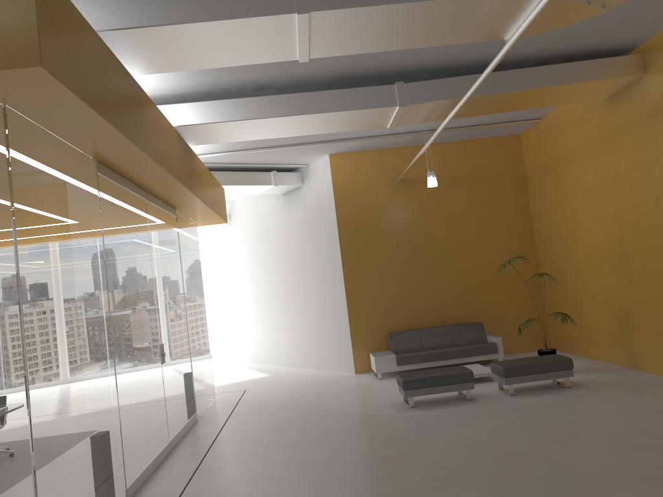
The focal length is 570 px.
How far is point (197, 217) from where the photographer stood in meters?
10.2

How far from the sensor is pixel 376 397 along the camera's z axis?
897 cm

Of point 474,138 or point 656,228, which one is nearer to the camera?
point 656,228

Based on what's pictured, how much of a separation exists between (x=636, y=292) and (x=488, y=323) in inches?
143

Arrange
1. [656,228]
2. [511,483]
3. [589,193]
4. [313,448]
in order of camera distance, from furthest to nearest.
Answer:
[589,193], [656,228], [313,448], [511,483]

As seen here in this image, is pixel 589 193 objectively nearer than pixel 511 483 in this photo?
No

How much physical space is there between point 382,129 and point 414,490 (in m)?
6.96

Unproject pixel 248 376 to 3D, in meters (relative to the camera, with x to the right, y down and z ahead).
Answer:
(-1.89, 2.91, 13.07)

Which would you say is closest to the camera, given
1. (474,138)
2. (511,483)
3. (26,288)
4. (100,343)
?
(26,288)

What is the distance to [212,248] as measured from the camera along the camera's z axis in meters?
17.6

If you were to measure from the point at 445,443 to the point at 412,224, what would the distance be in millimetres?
6276

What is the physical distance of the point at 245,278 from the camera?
15.7 metres

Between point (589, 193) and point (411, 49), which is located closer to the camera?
point (411, 49)

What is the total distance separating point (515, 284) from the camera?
11.8 m

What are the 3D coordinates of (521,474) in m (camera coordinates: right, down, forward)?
(1.63, 1.93, 4.92)

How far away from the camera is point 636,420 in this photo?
19.9 feet

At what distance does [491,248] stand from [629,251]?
3509 millimetres

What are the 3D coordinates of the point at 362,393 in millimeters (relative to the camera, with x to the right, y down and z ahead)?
(515, 2376, 9426)

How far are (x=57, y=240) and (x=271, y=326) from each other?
33.6ft

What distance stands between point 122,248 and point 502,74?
524 centimetres

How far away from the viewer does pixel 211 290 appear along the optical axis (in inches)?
705

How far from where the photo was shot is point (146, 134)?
5713 millimetres

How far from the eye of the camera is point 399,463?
5.61 m
